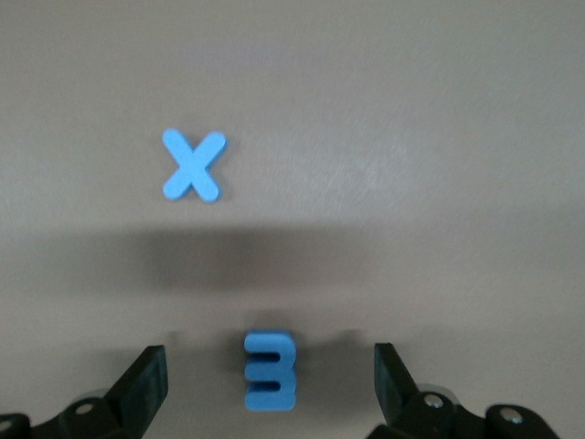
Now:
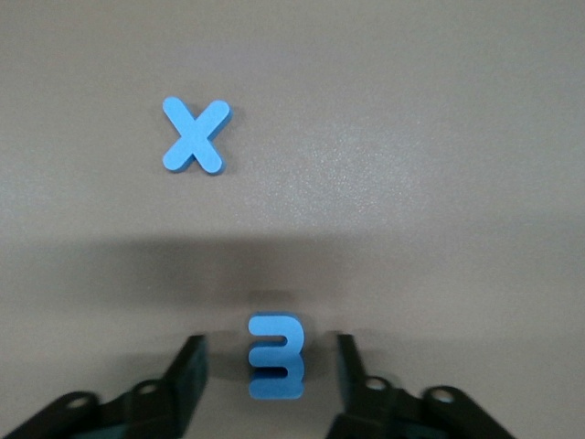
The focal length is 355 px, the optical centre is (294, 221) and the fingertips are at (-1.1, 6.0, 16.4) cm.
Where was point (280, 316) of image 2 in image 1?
[274, 333]
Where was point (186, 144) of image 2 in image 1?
[184, 173]
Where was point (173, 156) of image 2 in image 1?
[172, 185]
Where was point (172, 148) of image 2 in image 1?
[171, 178]
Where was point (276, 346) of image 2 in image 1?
[271, 361]
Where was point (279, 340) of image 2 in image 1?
[274, 355]
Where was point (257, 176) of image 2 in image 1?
[252, 203]
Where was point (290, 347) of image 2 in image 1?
[283, 363]
